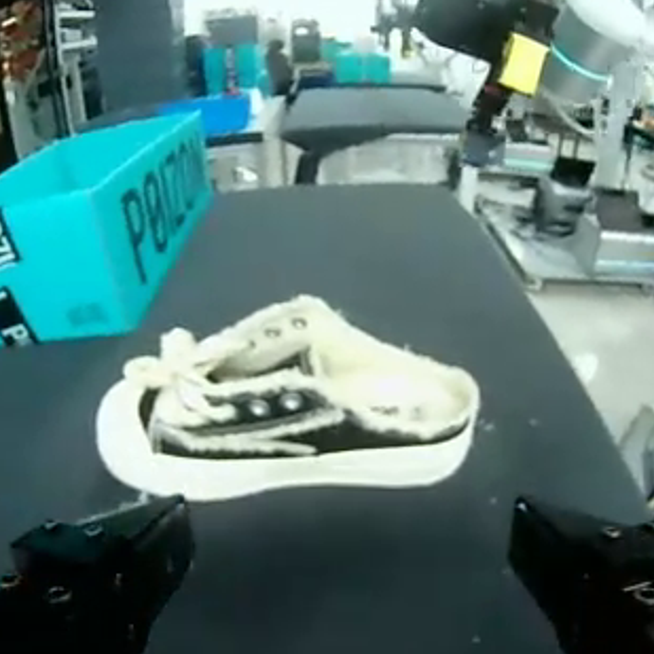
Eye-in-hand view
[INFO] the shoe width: 11.7 cm.
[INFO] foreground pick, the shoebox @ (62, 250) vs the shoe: The shoe.
